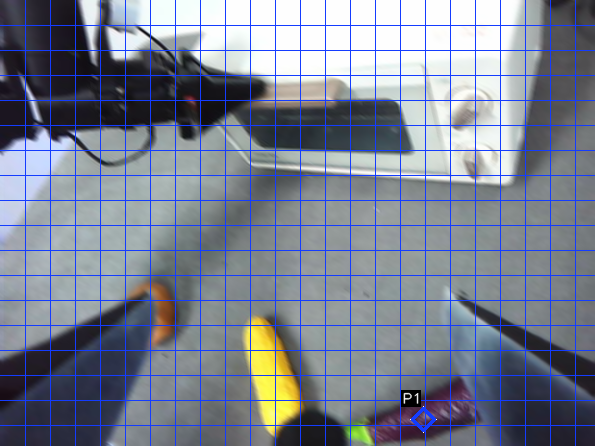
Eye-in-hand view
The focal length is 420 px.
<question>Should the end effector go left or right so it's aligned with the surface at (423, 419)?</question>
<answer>Right</answer>
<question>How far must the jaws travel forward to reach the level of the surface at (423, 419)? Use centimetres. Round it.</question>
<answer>Approx. 17 centimetres</answer>
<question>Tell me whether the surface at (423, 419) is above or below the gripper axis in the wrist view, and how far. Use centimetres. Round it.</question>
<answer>Down by 23 centimetres</answer>
